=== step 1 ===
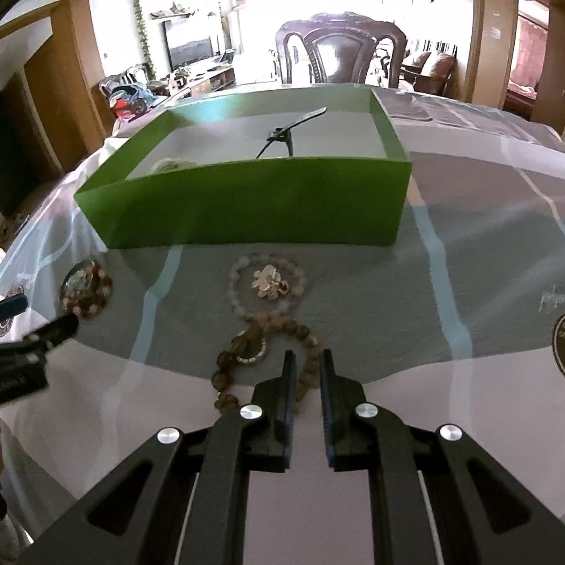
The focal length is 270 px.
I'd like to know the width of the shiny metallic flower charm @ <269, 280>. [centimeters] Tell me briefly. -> 1.9 centimeters, roughly.
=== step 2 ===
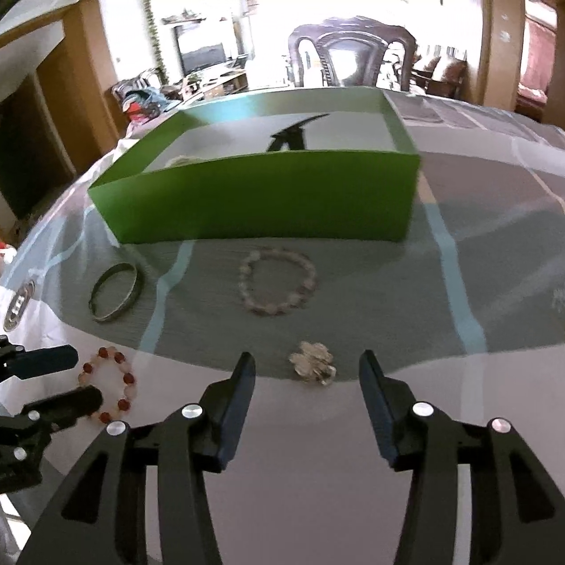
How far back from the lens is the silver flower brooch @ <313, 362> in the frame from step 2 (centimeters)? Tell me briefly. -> Looks like 14.7 centimeters.
